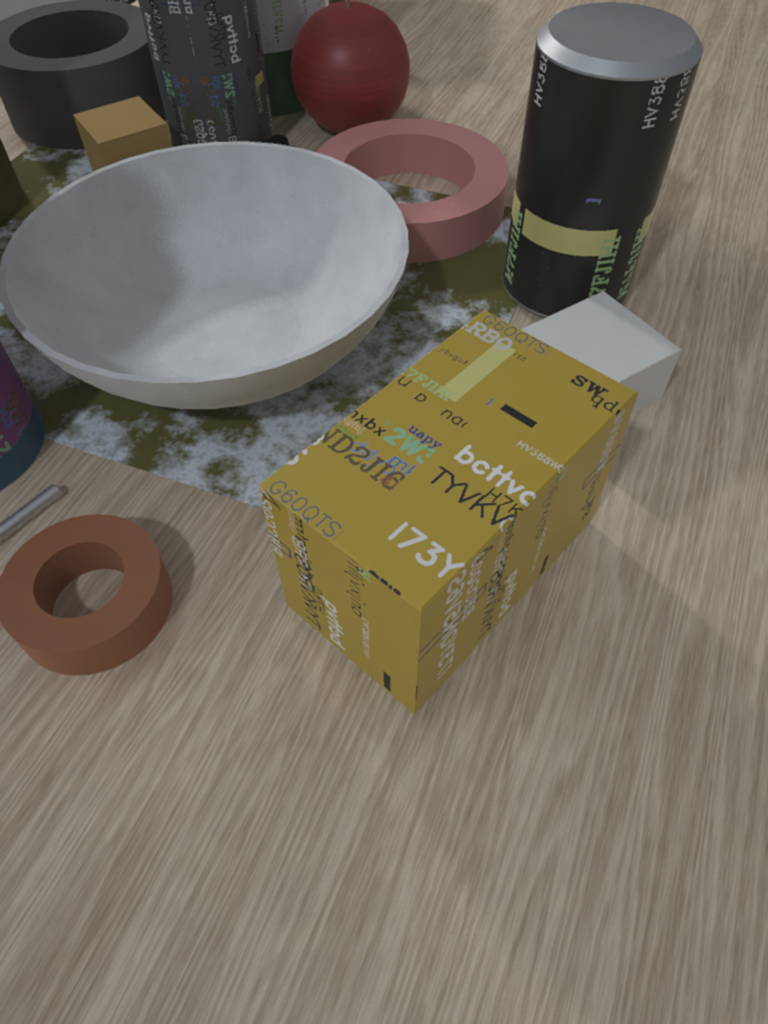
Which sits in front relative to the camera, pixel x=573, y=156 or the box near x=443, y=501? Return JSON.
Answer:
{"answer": "box near x=443, y=501"}
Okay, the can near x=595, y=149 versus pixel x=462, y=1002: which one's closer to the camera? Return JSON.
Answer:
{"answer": "pixel x=462, y=1002"}
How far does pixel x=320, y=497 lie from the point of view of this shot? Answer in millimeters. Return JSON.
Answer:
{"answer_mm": 215}
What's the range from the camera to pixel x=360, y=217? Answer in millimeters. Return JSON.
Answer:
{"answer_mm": 366}
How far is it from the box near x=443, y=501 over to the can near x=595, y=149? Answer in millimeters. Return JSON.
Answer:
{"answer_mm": 182}
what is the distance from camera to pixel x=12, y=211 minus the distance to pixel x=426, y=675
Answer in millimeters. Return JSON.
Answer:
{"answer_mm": 199}
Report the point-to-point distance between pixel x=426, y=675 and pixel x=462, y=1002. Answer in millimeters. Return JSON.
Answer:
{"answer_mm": 90}
